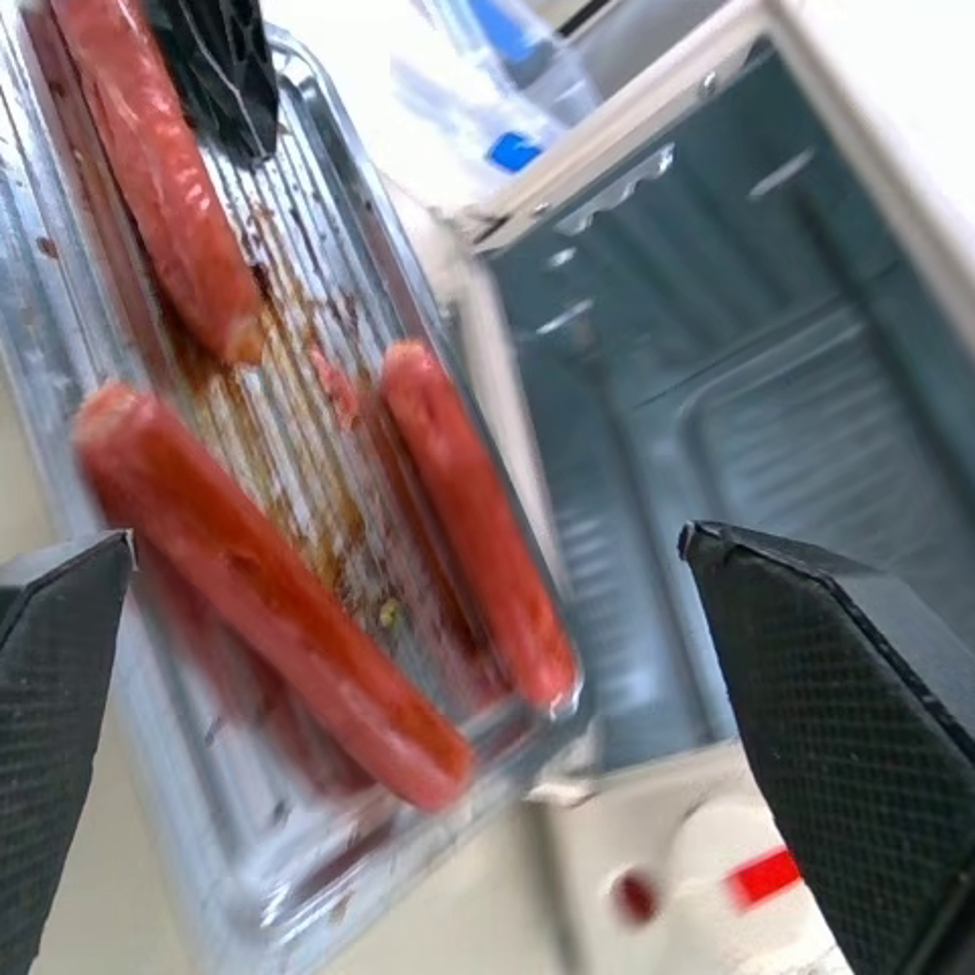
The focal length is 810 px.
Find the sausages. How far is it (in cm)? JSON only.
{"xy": [258, 592], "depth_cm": 14.4}
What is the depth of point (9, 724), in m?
0.07
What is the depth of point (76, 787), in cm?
8.4
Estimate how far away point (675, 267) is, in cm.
40.4
